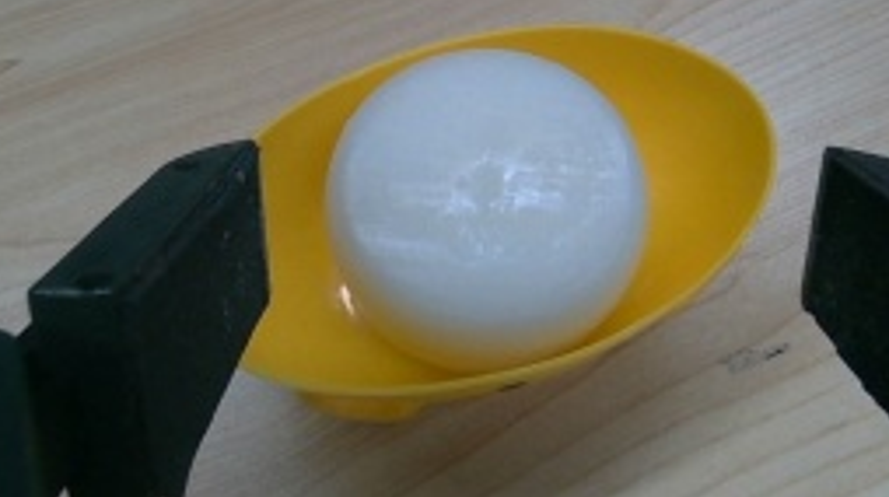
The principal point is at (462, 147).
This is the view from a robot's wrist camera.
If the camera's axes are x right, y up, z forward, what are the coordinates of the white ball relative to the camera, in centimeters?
(0.4, -0.5, 14.7)

